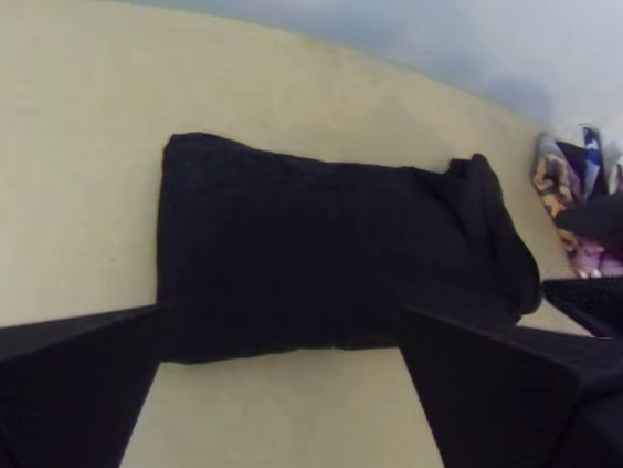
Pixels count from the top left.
(1) Estimate how far from the lens the surface at 97,167 is. Answer in m. Format: JSON
Solution: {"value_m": 0.234}
(2) depth check: the surface at 437,31 vs the surface at 165,89, which is farther
Format: JSON
Solution: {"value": "surface at 437,31"}
(3) Straight-line distance, the surface at 97,167 to the surface at 602,216 in m? Format: JSON
Solution: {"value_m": 0.357}
(4) Which has more distance from the camera: the surface at 25,397 or the surface at 296,200? Format: JSON
Solution: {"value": "surface at 296,200"}
(5) How far into the scene is the surface at 239,454, counting from the camera in m? Format: JSON
Solution: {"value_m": 0.217}
(6) Please tell me the depth of the surface at 602,216 as seen from the camera. Answer in m. Format: JSON
Solution: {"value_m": 0.210}
